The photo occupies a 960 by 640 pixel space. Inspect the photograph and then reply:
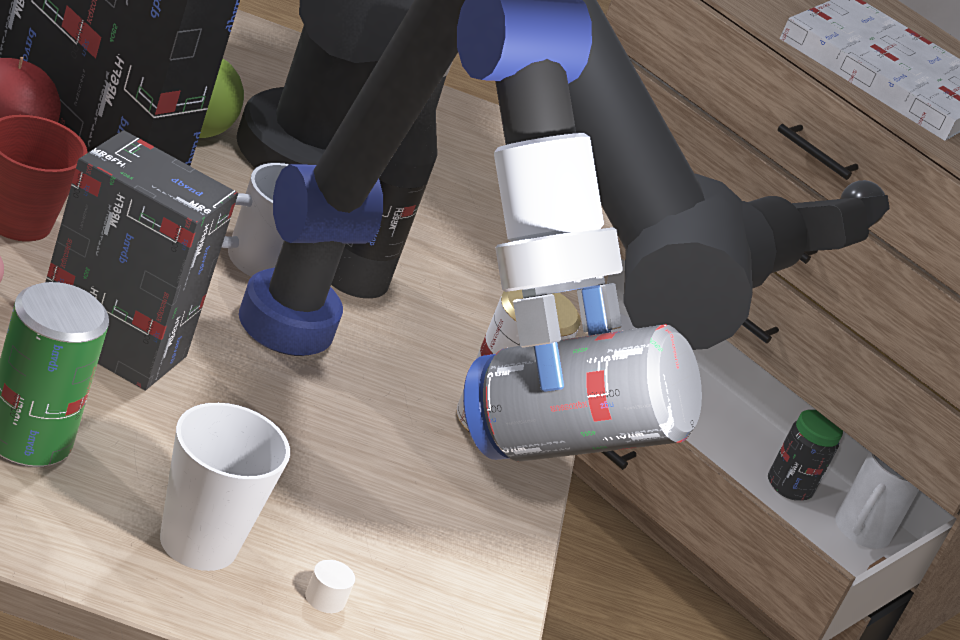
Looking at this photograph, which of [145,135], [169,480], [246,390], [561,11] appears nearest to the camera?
[561,11]

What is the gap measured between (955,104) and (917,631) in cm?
68.4

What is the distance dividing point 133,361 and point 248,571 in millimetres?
214

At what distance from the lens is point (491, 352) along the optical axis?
1.806m

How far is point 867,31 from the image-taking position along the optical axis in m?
2.815

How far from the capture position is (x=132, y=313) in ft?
5.670

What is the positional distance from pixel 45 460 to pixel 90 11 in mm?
469

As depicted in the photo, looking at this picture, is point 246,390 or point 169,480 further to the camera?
point 246,390

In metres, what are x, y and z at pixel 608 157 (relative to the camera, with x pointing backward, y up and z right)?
(-1.886, 0.133, 0.105)

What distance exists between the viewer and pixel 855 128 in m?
2.707

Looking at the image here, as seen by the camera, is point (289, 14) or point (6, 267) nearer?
point (6, 267)

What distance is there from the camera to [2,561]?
5.101ft

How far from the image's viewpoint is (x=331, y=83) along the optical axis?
2.026 meters

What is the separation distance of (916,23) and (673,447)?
67.8 centimetres

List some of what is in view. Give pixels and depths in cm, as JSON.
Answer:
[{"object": "jar", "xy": [593, 399], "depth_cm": 146.6}, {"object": "cylinder", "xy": [330, 586], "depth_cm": 160.6}]

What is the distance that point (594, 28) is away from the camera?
1.904 meters

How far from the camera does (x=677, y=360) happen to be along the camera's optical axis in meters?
1.478

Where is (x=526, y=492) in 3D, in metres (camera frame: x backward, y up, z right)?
(-1.807, -0.136, 0.037)
